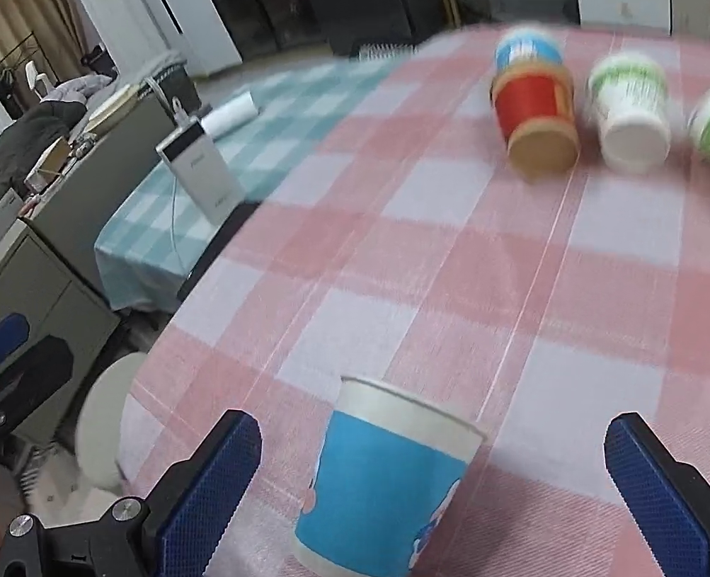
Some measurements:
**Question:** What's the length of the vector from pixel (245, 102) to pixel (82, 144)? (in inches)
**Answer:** 20 in.

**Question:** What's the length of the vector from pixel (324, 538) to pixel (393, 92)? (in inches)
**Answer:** 19 in.

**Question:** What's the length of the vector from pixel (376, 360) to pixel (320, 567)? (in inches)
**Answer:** 5 in.

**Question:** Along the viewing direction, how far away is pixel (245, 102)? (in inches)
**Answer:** 34 in.

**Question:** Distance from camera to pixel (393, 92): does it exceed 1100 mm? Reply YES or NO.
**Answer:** NO.

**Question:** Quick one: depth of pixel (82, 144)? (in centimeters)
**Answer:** 95 cm.

